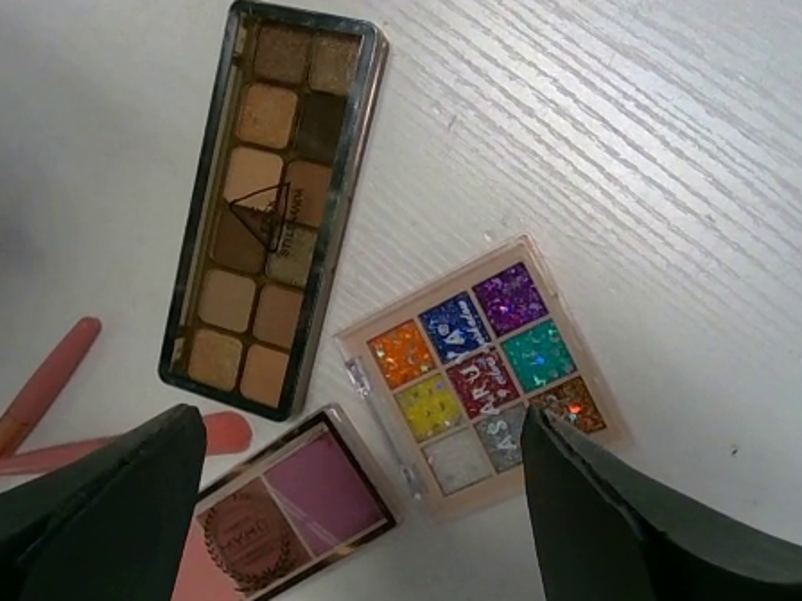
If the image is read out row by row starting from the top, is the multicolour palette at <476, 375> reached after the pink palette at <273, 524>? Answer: no
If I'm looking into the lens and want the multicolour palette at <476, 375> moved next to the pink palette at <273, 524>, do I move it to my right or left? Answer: right
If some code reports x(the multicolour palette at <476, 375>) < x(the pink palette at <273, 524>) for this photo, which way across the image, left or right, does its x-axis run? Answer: left
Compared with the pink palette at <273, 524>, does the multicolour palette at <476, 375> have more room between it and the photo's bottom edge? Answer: yes
